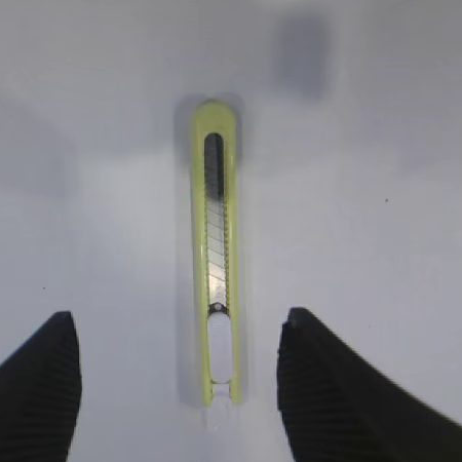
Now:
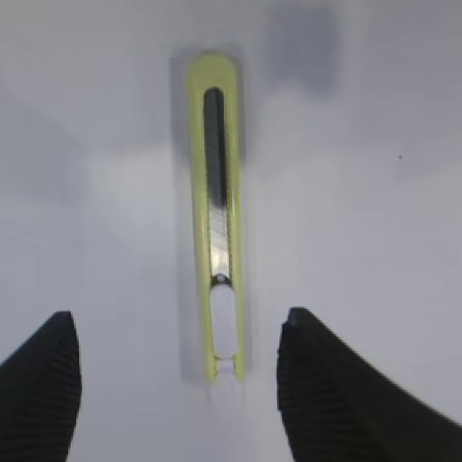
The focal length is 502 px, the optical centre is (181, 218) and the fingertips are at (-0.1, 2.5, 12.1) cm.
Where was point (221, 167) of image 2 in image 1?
[220, 204]
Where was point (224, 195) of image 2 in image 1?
[222, 229]
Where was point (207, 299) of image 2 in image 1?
[205, 325]
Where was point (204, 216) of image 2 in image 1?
[203, 248]
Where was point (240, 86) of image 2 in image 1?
[239, 131]
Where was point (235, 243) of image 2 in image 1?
[232, 273]
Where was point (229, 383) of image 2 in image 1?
[225, 406]
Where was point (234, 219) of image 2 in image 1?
[231, 249]
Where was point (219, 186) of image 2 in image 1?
[217, 221]
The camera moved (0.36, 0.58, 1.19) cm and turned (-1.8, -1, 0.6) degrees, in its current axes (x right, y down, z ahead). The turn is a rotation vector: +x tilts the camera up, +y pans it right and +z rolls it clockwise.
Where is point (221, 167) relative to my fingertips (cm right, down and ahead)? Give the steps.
Same point in image 1: (220, 204)
Lens distortion: small
Corrected for the turn = (220, 204) rotated by (1.8, 1, -0.6) degrees = (229, 188)
Shift in y = 188 - 167 = 21 px
Pixels from centre = 188 - 218 = -30 px
Depth = (focal length * move down - pixels from centre * move ahead) / shift = (502 * 0.58 - (-30) * 1.19) / 21 = (291.16 - (-35.7)) / 21 = 326.86 / 21 = 15.6 cm
Right of the camera = (x - centre x) * depth / focal length = (221 - 181) * 15.6 / 502 = 1.2 cm
Down from the camera = (y - centre y) * depth / focal length = (167 - 218) * 15.6 / 502 = -1.6 cm
Offset = (right, down, depth) - fingertips = (1.2, -1.6, 15.6) - (-0.1, 2.5, 12.1) = (1.3, -4.1, 3.5) cm
If I closed now, would that point be between the fingertips? no
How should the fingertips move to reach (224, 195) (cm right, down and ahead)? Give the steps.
Same point in image 1: (222, 229)
Lens distortion: small
Corrected for the turn = (222, 229) rotated by (1.8, 1, -0.6) degrees = (231, 213)
Shift in y = 213 - 195 = 18 px
Pixels from centre = 213 - 218 = -5 px
Depth = (focal length * move down - pixels from centre * move ahead) / shift = (502 * 0.58 - (-5) * 1.19) / 18 = (291.16 - (-5.95)) / 18 = 297.11 / 18 = 16.5 cm
Right of the camera = (x - centre x) * depth / focal length = (224 - 181) * 16.5 / 502 = 1.4 cm
Down from the camera = (y - centre y) * depth / focal length = (195 - 218) * 16.5 / 502 = -0.8 cm
Offset = (right, down, depth) - fingertips = (1.4, -0.8, 16.5) - (-0.1, 2.5, 12.1) = (1.5, -3.3, 4.4) cm
If I closed now, would that point be between the fingertips? no
